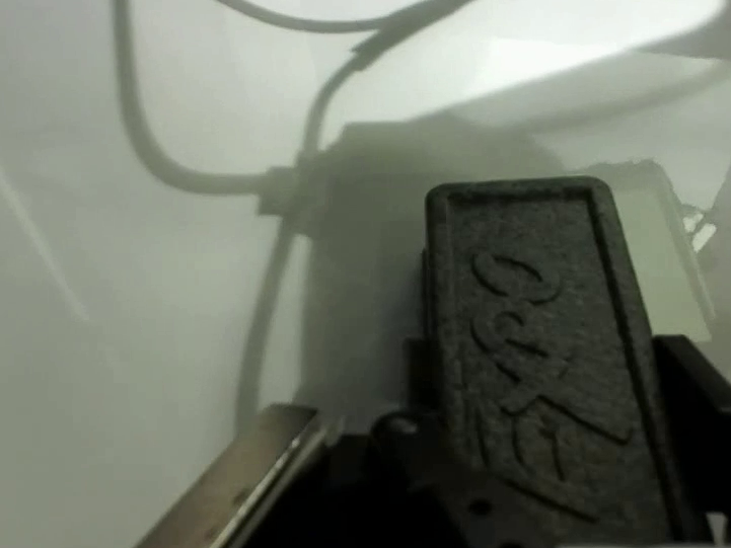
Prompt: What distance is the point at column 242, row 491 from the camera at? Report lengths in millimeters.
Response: It's 103 mm away.

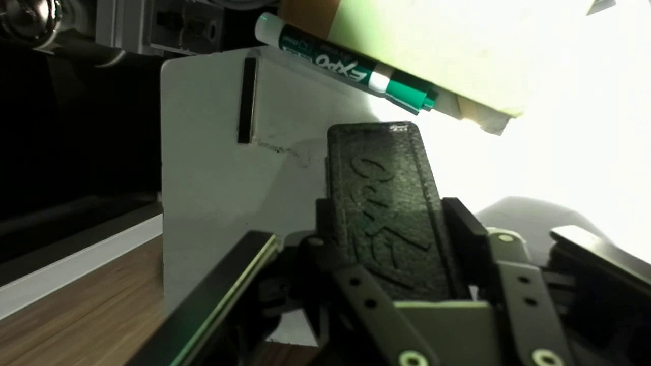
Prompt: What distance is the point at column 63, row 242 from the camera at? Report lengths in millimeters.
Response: It's 920 mm away.

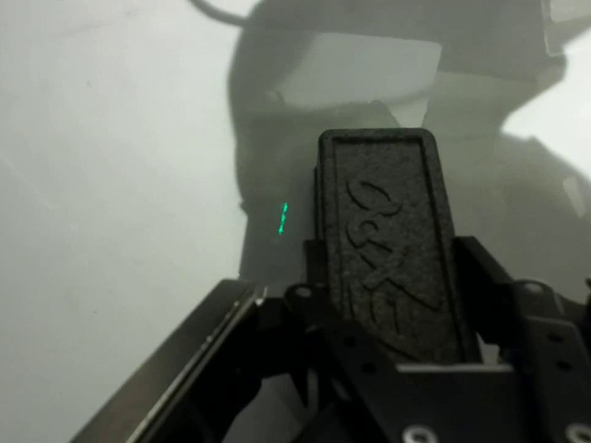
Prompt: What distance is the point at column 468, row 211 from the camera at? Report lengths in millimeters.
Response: It's 202 mm away.

